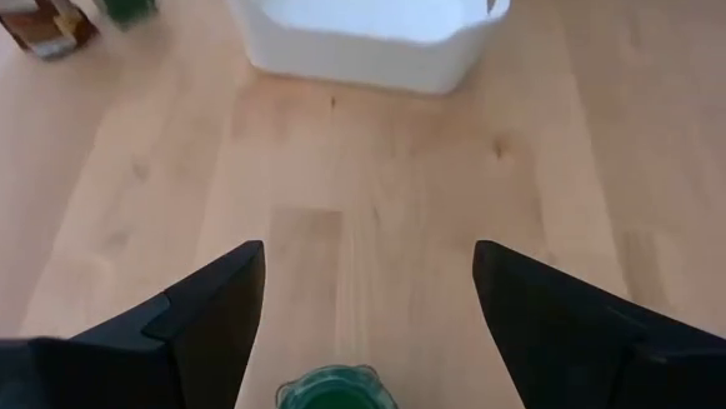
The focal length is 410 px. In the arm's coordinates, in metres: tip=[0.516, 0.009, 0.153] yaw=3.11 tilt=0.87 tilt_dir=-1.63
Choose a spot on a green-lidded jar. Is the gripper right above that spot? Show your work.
Green-lidded jar: pixel (343, 389)
Where the gripper would land: (341, 352)
Offset right in the image ~ -0.004 m
Offset up in the image ~ -0.027 m
Image right, in the arm's axes = (cos(yaw), sin(yaw)) = (cos(3.11), sin(3.11)) = (-1.000, 0.032)
Image up, in the arm's axes = (-sin(yaw), cos(yaw)) = (-0.032, -1.000)
Move = offset right * image right + offset up * image up = -0.004 * (-1.000, 0.032) + (-0.027) * (-0.032, -1.000) = (0.005, 0.027) m
Target = tip + move = (0.516, 0.009) + (0.005, 0.027) = (0.521, 0.036) m
Distance to move = sqrt(0.005**2 + 0.027**2) = 0.027 m
Lined up (within 0.02 m)? 0.027 >= 0.02, so no
